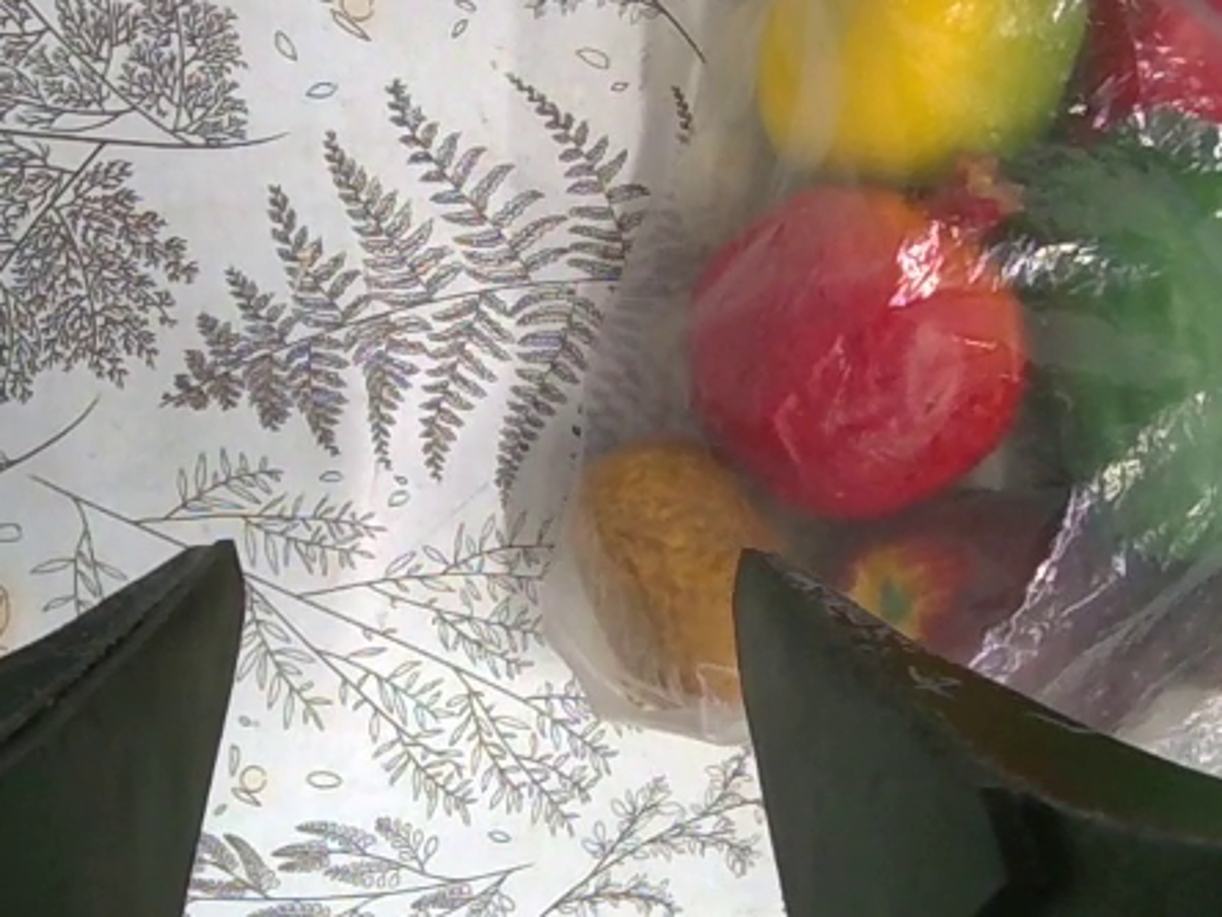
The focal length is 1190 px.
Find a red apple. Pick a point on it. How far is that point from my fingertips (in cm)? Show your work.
Where the fingertips would meet: pixel (483, 577), depth ≈ 14.9 cm
Red apple: pixel (857, 318), depth ≈ 22.8 cm
Forward = object depth - fingertip depth = 22.8 - 14.9 = 7.9 cm
Right of the fingertips ≈ 7.1 cm
Down from the fingertips ≈ -4.0 cm
Straight-line distance = √(forward² + right² + down²) = √(7.9² + 7.1² + (-4.0)²) = 11.3 cm
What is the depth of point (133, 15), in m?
0.255
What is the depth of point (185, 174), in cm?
26.0
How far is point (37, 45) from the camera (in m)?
0.249
